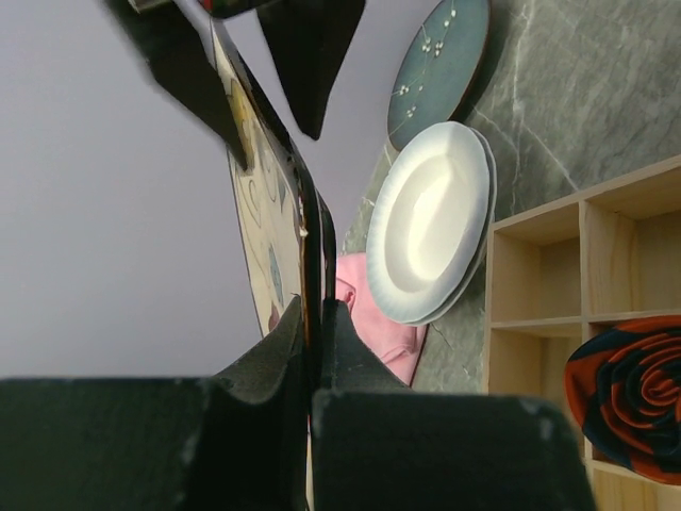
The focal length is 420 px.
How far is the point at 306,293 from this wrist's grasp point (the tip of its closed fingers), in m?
0.028

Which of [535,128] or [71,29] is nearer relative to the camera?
[535,128]

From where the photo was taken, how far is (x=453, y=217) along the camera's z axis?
0.426 metres

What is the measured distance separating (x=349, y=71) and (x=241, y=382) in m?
0.620

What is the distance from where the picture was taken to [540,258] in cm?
33.0

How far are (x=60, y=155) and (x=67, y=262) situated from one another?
176mm

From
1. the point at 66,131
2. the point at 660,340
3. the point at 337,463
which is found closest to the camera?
the point at 337,463

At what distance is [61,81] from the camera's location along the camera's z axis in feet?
1.809

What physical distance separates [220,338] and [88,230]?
297mm

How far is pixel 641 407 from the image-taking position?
205mm

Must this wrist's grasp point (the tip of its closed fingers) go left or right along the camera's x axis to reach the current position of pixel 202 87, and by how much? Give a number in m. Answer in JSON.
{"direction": "left", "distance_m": 0.039}

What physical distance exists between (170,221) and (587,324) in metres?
0.610

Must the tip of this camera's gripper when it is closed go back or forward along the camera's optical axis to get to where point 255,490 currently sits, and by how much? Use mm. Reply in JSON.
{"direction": "back", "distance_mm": 95}

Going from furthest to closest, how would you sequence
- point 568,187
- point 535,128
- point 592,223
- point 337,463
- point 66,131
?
point 66,131 > point 535,128 > point 568,187 > point 592,223 > point 337,463

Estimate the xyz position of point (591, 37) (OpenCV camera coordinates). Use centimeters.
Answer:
(20.9, -18.3, 34.2)

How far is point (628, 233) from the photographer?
261mm

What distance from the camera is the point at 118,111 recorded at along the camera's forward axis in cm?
58.1

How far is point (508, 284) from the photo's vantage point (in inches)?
12.29

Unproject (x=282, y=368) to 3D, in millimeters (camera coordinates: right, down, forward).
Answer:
(-11, 22, 84)

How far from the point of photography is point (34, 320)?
0.707 meters

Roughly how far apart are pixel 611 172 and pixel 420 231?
0.678ft

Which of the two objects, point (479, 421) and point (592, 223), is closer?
point (479, 421)

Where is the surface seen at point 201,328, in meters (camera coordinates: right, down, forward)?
(-0.258, 0.132, 0.780)

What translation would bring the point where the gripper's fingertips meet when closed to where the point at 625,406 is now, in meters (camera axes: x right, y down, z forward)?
(0.151, 0.057, 0.059)

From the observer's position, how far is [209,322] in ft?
2.544

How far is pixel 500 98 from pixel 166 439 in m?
0.477

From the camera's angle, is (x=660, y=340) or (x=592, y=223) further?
(x=592, y=223)
